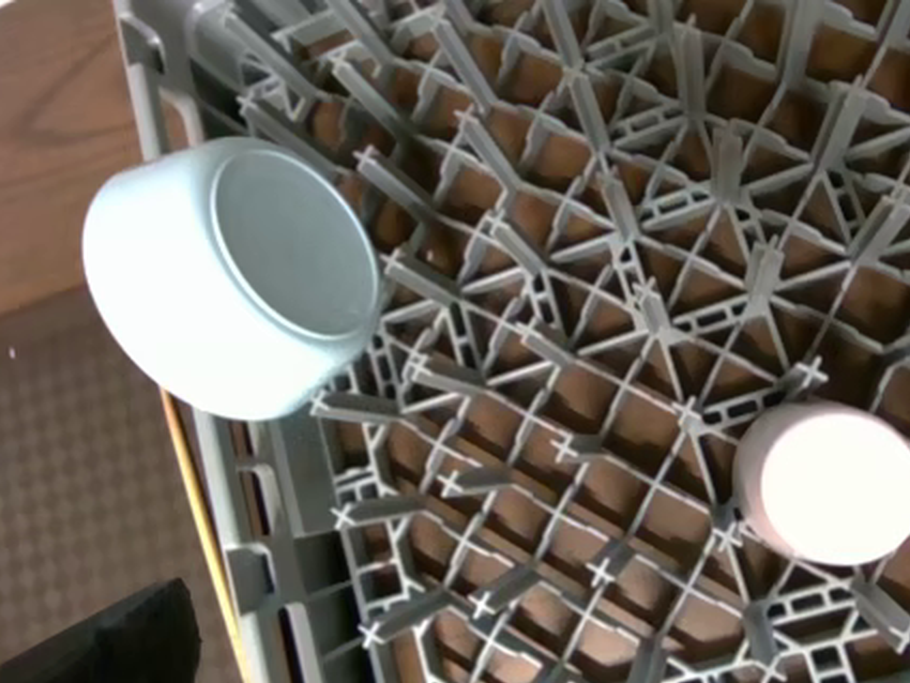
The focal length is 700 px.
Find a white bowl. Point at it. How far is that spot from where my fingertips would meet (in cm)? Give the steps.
Where the fingertips would meet: at (559, 636), depth ≈ 9.5 cm
White bowl: at (228, 249), depth ≈ 24.5 cm
Forward = object depth - fingertip depth = 24.5 - 9.5 = 15.0 cm
Right of the fingertips ≈ -11.8 cm
Down from the fingertips ≈ -8.2 cm
Distance = √(forward² + right² + down²) = √(15.0² + (-11.8)² + (-8.2)²) = 20.8 cm
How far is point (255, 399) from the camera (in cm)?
27.2
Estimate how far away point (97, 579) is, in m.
0.44
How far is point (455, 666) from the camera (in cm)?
38.3
